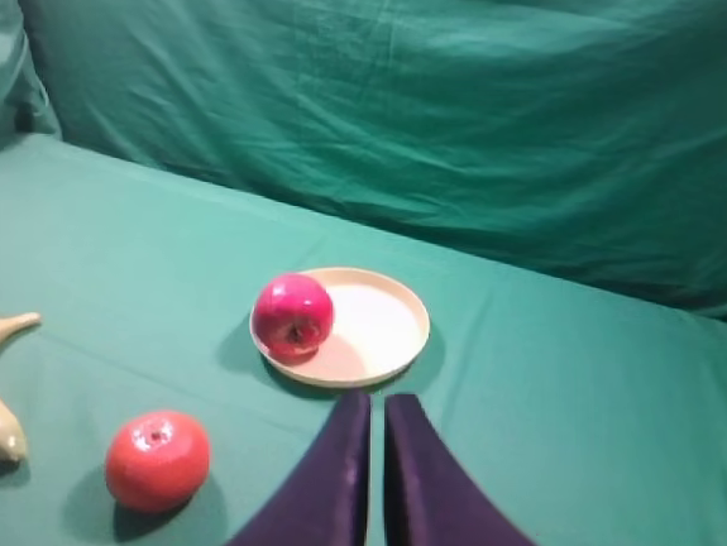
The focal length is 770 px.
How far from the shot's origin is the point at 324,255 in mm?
734

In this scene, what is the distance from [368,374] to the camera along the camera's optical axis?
59.0cm

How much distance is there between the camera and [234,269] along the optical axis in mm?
696

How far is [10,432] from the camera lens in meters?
0.48

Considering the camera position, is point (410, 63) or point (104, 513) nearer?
point (104, 513)

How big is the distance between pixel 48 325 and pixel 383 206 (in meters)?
0.36

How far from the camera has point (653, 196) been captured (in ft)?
2.32

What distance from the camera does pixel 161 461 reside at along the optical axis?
1.449 ft

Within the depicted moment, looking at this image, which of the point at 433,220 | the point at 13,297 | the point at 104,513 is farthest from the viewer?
the point at 433,220

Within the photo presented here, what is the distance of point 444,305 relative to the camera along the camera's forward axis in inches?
26.83

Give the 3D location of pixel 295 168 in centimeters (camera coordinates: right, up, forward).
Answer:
(-7.4, 11.3, 83.3)

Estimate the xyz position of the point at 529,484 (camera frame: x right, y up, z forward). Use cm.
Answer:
(11.1, -14.2, 51.4)

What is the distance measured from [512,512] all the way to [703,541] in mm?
121

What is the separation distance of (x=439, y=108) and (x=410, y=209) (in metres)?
0.11

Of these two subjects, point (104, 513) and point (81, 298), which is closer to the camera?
point (104, 513)

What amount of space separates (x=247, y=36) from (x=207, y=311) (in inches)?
12.08

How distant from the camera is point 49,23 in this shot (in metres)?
0.89
